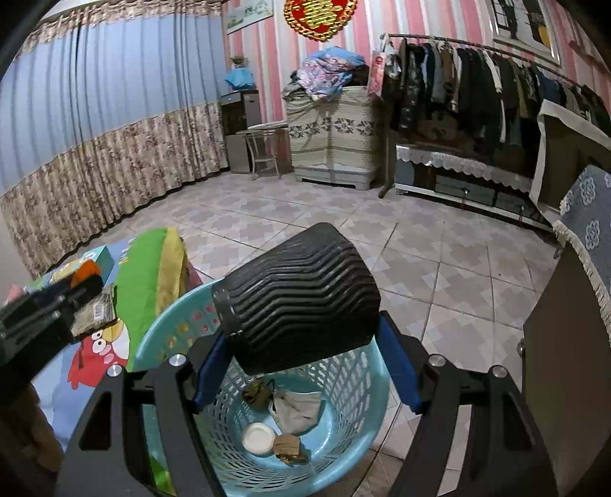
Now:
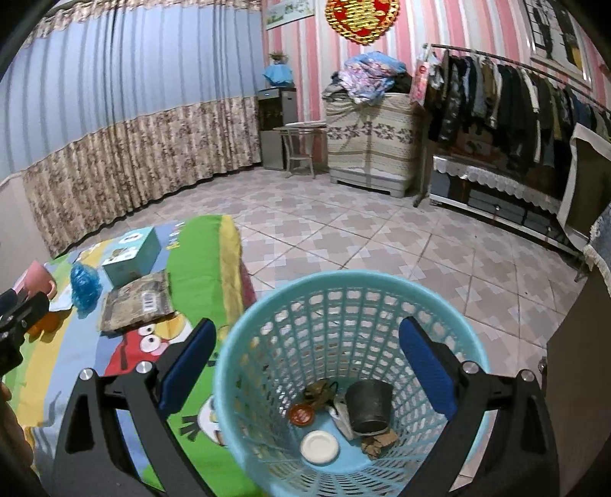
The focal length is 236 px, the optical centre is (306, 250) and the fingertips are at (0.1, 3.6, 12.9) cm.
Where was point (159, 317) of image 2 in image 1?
[105, 323]
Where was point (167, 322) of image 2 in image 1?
[111, 327]
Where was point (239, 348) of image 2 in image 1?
[154, 347]
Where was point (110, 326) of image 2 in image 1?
[72, 334]
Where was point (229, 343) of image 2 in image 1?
[144, 343]
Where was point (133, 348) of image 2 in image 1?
[87, 351]
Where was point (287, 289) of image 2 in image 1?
[199, 292]
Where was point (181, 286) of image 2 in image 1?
[123, 296]
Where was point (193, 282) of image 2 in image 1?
[133, 292]
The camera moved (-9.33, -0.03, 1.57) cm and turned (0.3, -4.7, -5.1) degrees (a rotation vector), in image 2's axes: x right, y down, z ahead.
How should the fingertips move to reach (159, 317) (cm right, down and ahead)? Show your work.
Match in image 1: (105, 323)
Lens distortion: too large to triangulate
Estimated depth ≈ 23.2 cm
Right of the camera ≈ -17.5 cm
Down from the camera ≈ 7.9 cm
Offset = (right, down, depth) − fingertips = (-17.5, 7.9, 23.2) − (0.1, 3.6, 12.9) = (-17.6, 4.3, 10.3) cm
Between the fingers? no
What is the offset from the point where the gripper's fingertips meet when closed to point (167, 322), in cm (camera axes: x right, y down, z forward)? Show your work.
Match in image 1: (111, 327)
Lens distortion: too large to triangulate
Estimated depth ≈ 23.3 cm
Right of the camera ≈ -16.3 cm
Down from the camera ≈ 8.4 cm
Offset = (right, down, depth) − fingertips = (-16.3, 8.4, 23.3) − (0.1, 3.6, 12.9) = (-16.4, 4.8, 10.4) cm
Between the fingers? no
